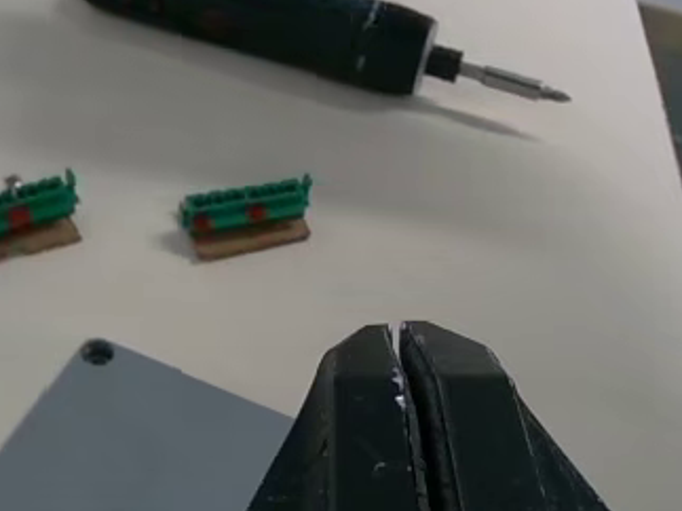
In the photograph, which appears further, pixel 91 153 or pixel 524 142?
pixel 524 142

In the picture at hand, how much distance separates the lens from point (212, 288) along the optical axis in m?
0.28

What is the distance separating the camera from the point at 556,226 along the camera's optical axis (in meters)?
0.34

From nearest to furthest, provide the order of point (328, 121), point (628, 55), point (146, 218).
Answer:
point (146, 218) < point (328, 121) < point (628, 55)

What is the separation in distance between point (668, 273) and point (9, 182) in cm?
25.9

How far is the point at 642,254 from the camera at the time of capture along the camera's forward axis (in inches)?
13.53

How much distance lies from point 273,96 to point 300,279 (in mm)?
111

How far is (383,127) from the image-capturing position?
370 millimetres

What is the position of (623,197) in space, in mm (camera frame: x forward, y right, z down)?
(370, 125, -25)

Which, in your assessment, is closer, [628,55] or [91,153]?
[91,153]

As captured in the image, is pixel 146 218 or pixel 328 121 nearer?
pixel 146 218

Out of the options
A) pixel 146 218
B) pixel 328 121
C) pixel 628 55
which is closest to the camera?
pixel 146 218

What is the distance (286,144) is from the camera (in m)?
0.35

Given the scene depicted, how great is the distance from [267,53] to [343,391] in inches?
13.02

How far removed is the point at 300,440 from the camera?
0.07 m

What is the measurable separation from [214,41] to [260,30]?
2.6 centimetres

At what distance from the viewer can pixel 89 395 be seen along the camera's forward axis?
0.604 ft

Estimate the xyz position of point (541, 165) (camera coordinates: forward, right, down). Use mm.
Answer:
(374, 89, -40)

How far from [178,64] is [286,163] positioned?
7.9cm

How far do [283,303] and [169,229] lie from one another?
52mm

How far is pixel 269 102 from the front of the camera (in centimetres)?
36.5

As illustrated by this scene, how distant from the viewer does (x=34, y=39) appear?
0.37 m

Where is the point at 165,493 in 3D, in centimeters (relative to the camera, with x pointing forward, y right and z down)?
(17.0, -3.7, 5.0)
